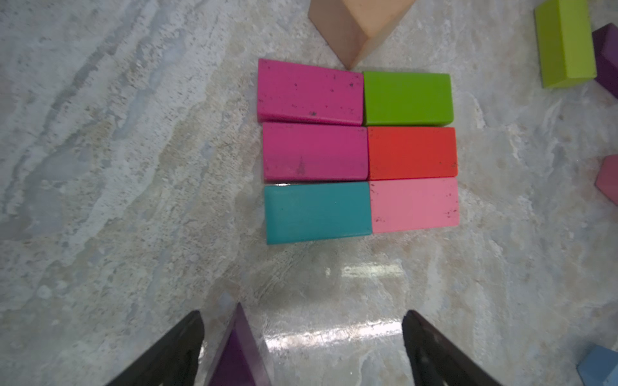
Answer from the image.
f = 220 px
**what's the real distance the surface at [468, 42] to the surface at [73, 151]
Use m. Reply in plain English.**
Roughly 0.258 m in a straight line.

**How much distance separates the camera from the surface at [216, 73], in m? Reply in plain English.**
The camera is 0.124 m from the surface at [216, 73].

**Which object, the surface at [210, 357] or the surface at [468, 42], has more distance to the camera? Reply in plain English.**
The surface at [468, 42] is farther.

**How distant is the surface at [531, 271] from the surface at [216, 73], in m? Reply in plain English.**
They're about 0.258 m apart.

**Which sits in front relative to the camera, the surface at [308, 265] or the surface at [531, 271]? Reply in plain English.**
Pretty sure it's the surface at [308, 265].

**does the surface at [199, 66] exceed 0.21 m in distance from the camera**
No.

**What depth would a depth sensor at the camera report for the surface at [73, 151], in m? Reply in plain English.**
That's 0.111 m.

